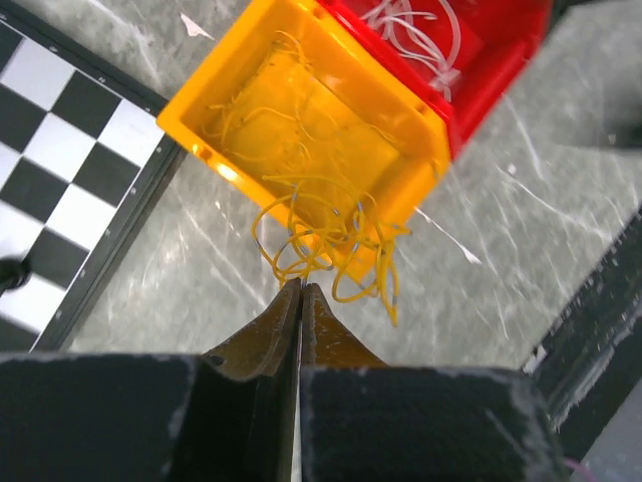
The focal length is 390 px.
1. Relative to the camera, is the surface at (548,108) nearer than the surface at (122,88)? Write 1 for yes and 0 for no.
0
2. From this vantage point, how far off is the surface at (596,304)?
~386 mm
3. From where this photo was taken, how far away is the yellow bin located at (301,121)?
~319 mm
4. What's the z-distance of the surface at (258,401) from the camera?
~47 mm
5. How far is the surface at (337,22) from where the picture was taken?
~242 mm
